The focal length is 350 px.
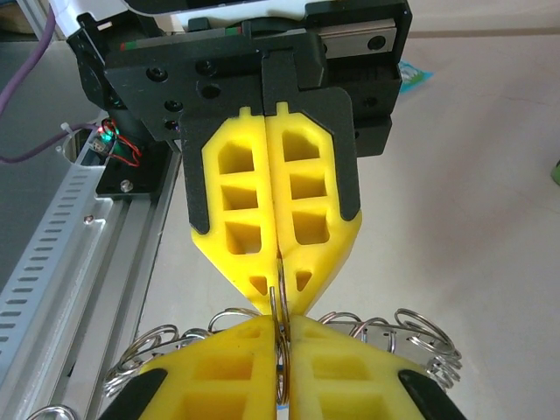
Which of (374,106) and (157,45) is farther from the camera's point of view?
(374,106)

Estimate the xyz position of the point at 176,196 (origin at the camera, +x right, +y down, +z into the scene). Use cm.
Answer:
(-11.0, -1.5, 37.2)

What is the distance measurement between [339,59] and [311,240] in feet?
0.219

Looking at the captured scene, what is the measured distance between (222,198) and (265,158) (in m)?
0.017

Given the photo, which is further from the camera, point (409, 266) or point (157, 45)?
point (409, 266)

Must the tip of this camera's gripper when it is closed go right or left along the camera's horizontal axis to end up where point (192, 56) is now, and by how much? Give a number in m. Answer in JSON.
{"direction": "left", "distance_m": 0.029}

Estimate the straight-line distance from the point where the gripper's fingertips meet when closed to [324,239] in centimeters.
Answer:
2.9

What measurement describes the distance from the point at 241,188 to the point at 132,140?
0.332 metres

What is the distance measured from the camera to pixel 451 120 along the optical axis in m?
0.444

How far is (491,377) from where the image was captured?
24.9 centimetres

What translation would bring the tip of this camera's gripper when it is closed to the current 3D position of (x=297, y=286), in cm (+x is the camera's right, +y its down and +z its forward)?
(0.4, -1.1, 0.7)

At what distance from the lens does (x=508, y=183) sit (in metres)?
0.371

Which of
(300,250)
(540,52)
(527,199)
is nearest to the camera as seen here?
(300,250)

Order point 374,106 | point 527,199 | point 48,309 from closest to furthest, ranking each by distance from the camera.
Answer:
1. point 374,106
2. point 48,309
3. point 527,199

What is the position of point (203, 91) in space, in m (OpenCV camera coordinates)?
(-0.025, -0.039, 0.114)

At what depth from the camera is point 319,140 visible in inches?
4.01

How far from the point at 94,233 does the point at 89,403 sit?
159mm

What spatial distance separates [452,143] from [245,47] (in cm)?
38.0

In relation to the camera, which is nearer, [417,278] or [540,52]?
[417,278]

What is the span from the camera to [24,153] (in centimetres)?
42.6

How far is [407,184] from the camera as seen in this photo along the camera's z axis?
0.374 meters

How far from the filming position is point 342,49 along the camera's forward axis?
0.392ft

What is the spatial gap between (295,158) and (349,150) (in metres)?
0.018

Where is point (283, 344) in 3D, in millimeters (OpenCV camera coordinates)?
(1, 34, 87)

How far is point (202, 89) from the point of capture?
0.114 m

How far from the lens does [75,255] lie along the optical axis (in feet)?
1.073

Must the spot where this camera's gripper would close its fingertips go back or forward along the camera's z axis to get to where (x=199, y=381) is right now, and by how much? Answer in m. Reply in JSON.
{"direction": "back", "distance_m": 0.033}
